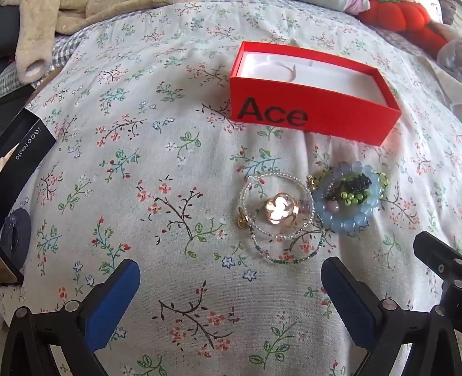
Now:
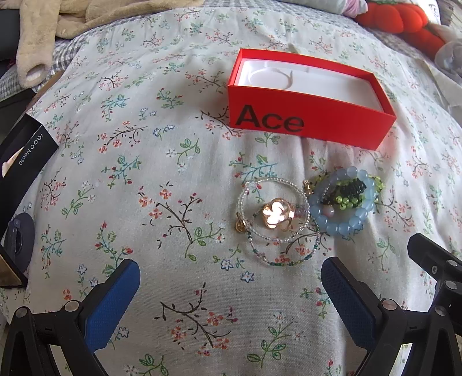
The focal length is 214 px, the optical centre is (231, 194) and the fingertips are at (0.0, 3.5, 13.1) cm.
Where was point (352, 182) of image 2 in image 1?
[358, 177]
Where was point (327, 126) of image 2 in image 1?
[331, 121]
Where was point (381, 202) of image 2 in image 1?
[386, 198]
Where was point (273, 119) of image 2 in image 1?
[276, 112]
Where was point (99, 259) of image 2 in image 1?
[95, 256]
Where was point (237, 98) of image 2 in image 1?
[239, 90]
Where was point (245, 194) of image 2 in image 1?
[248, 189]
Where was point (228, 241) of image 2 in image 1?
[229, 238]
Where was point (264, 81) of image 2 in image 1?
[267, 75]
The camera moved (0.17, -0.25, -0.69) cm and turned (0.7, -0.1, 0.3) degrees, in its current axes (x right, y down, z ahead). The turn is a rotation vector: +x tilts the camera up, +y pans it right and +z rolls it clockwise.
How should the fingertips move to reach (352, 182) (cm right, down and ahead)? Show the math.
Match in image 1: (358, 177)
Lens distortion: too large to triangulate
Estimated depth ≈ 17.8 cm
Right of the camera ≈ 11.5 cm
Down from the camera ≈ -1.2 cm
From the fingertips = (right, down, depth) − fingertips = (11.5, -1.2, 17.8) − (0.0, 3.5, 13.1) = (11.5, -4.7, 4.7) cm
Between the fingers? no
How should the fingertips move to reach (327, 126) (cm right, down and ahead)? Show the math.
Match in image 1: (331, 121)
Lens distortion: too large to triangulate
Estimated depth ≈ 20.0 cm
Right of the camera ≈ 10.1 cm
Down from the camera ≈ -7.1 cm
From the fingertips = (right, down, depth) − fingertips = (10.1, -7.1, 20.0) − (0.0, 3.5, 13.1) = (10.1, -10.6, 6.9) cm
Between the fingers? no
